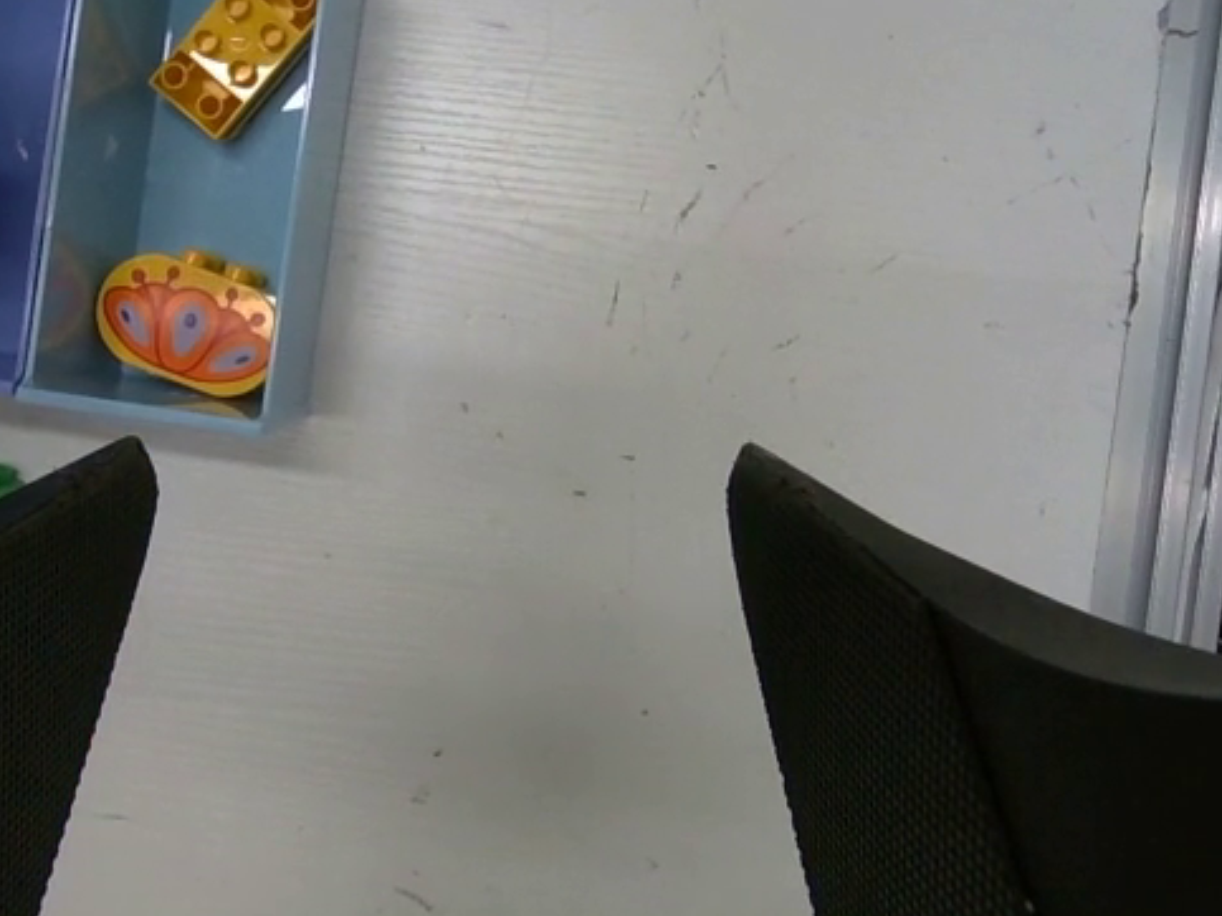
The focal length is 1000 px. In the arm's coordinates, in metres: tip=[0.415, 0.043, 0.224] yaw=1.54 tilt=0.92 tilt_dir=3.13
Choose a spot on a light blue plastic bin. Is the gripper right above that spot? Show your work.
Light blue plastic bin: pixel (142, 183)
Going straight down, the gripper lands at: (473, 418)
Gap right in the image: about -0.120 m
Gap up in the image: about 0.084 m
Image right, in the arm's axes = (cos(yaw), sin(yaw)) = (cos(1.54), sin(1.54)) = (0.031, 1.000)
Image up, in the arm's axes = (-sin(yaw), cos(yaw)) = (-1.000, 0.031)
Move = gap right * image right + gap up * image up = -0.120 * (0.031, 1.000) + 0.084 * (-1.000, 0.031) = (-0.088, -0.117) m
Target = tip + move = (0.415, 0.043) + (-0.088, -0.117) = (0.327, -0.074) m
Length of the move = sqrt((-0.088)^2 + (-0.117)^2) = 0.146 m
Lined up (within 0.02 m)? 0.146 >= 0.02, so no
